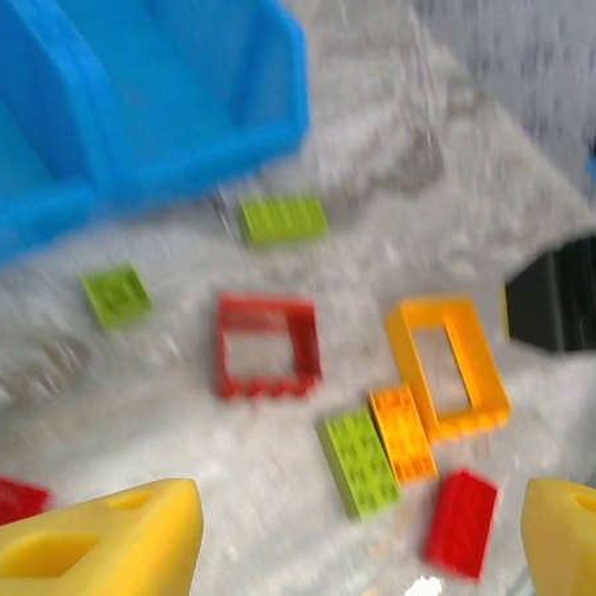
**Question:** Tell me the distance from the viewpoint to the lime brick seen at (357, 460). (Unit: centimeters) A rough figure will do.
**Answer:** It's about 33 centimeters away.

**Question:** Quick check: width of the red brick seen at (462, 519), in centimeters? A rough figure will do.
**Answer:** Around 4 centimeters across.

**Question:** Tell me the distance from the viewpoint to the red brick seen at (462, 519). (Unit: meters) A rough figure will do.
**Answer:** Its depth is about 0.33 meters.

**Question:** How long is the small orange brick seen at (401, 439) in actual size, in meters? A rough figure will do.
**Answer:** 0.06 meters or so.

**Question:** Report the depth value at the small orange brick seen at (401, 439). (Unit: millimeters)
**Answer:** About 343 millimeters.

